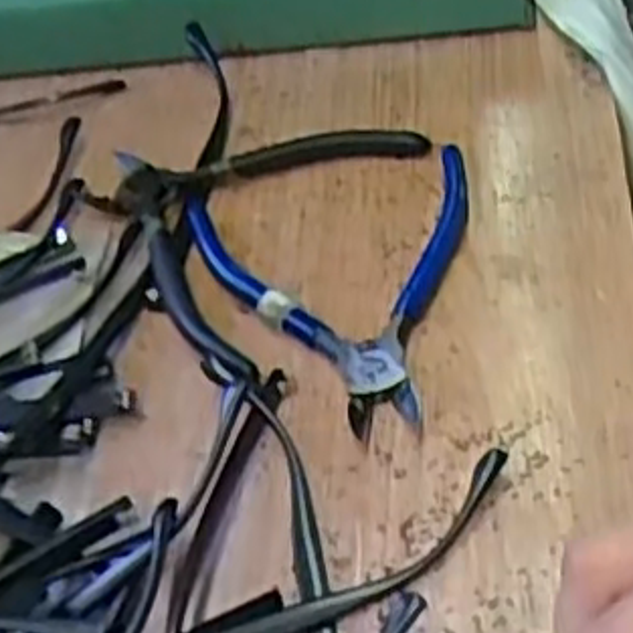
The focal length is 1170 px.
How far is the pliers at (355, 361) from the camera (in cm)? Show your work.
Opposite edges: (187, 197), (420, 421)
Real span across the view ≈ 11.2 cm
Apparent span = √((420 - 187)² + (421 - 197)²) = 323 px
Distance = focal length × real span / apparent span = 1170 × 11.2 / 323 = 40.6 cm
